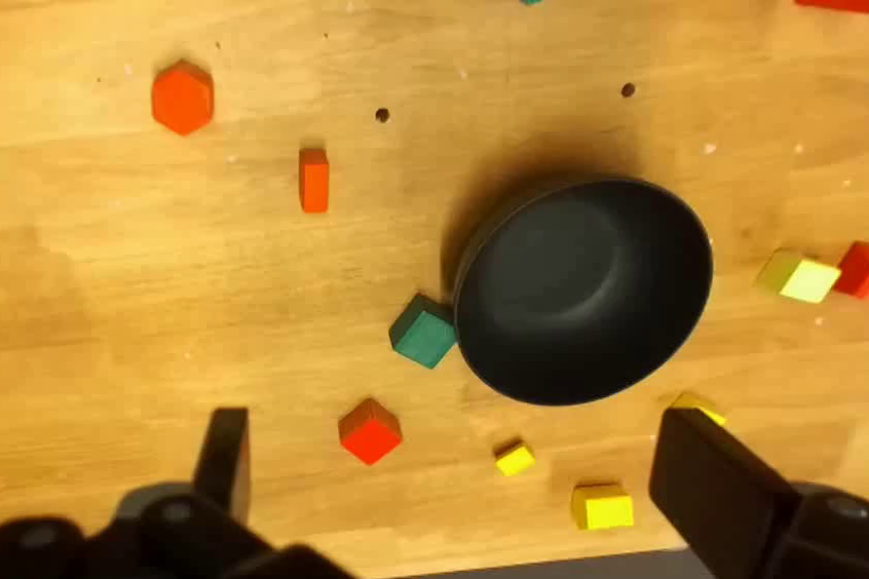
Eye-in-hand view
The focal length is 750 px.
The distance separating the red cube @ column 372, row 433 and the bowl @ column 578, row 293 is roughly 7.5 inches.
Width-wise, the bowl comes in at 6.9 inches.
The estimated depth of the red cube from the camera is 23.6 inches.
Relative to the camera, the bowl sits at a depth of 22.2 inches.
